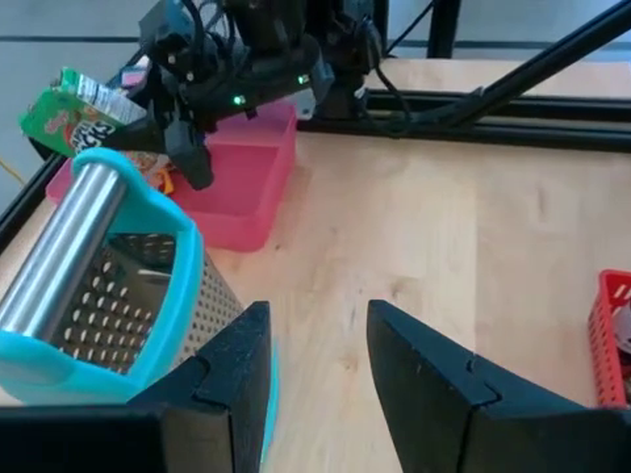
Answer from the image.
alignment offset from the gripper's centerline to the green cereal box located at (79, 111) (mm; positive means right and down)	[-184, -36]
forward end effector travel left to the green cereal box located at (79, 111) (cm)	28.9
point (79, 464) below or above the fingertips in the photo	below
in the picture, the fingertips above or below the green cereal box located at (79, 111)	below
